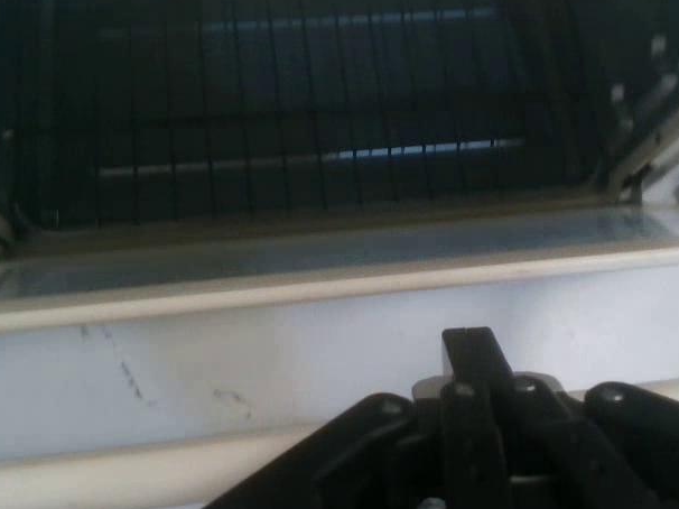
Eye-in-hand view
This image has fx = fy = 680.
The spot at pixel [289, 368] is at a depth of 430 mm.
Looking through the camera, the spot at pixel [87, 136] is about 452 mm away.
The distance between the camera and the spot at pixel [202, 48] comes out to 476 mm.
The camera is separated from the spot at pixel [630, 158] by 427 mm.
The spot at pixel [90, 409] lies at roughly 414 mm from the camera.
